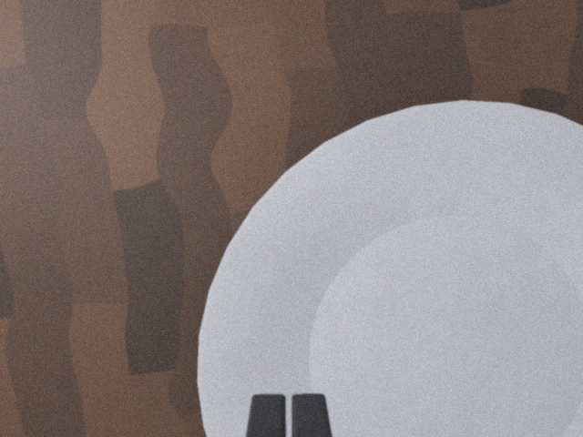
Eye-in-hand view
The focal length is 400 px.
How far into the scene is pixel x=282, y=60, counting from the camera in centimeters?
Answer:
21.1 cm
So how far away from us is the plate at x=411, y=281 in this picture in centimeters?
Answer:
21.4 cm
How far away does pixel x=296, y=27 sit from the point where this was shot in centimeters?
Answer:
21.0 cm
What is the direct line distance between pixel x=503, y=280 and the plate at x=411, y=281 in centimeters?
Answer:
5.0 cm
